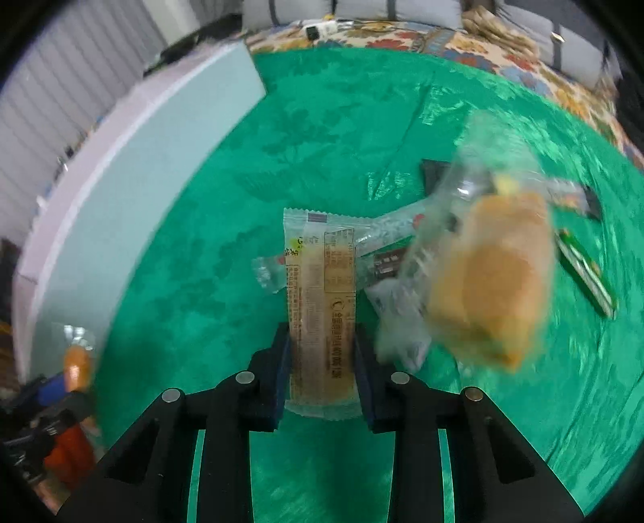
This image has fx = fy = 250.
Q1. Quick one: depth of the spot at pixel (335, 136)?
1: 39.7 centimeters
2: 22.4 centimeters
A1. 2

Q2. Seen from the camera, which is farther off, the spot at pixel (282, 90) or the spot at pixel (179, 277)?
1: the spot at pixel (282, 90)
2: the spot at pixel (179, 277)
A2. 1

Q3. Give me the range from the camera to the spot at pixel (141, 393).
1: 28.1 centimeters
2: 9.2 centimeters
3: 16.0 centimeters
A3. 3

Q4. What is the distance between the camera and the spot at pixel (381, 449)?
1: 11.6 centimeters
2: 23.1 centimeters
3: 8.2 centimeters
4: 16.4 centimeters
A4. 1

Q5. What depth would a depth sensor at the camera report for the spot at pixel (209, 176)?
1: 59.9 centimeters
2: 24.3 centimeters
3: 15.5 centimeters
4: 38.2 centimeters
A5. 2

